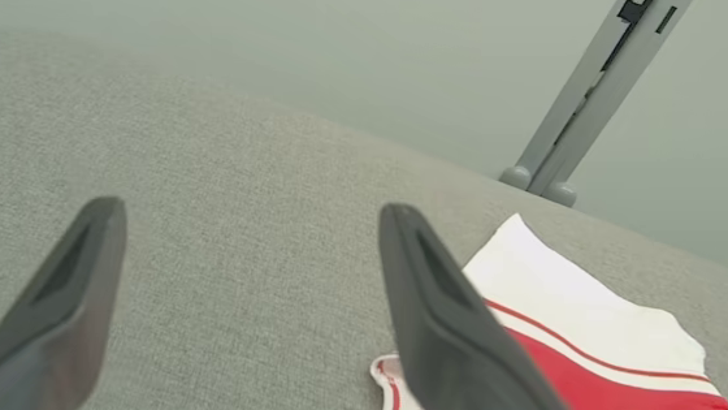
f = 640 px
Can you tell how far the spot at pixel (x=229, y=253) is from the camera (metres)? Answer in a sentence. The z-distance from the camera to the spot at pixel (x=229, y=253) is 0.336 m.
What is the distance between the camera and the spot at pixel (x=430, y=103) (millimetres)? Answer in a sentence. The spot at pixel (x=430, y=103) sits 904 mm from the camera.
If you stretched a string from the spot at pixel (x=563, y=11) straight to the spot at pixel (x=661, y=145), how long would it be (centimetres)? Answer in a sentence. The spot at pixel (x=563, y=11) and the spot at pixel (x=661, y=145) sit about 23.3 cm from each other.
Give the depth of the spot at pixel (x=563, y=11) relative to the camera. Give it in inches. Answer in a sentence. From the viewpoint of this photo, the spot at pixel (x=563, y=11) is 33.2 in away.
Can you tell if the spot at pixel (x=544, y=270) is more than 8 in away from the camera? yes
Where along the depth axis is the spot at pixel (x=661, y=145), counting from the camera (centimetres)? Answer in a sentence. The spot at pixel (x=661, y=145) has a depth from the camera of 93.0 cm.
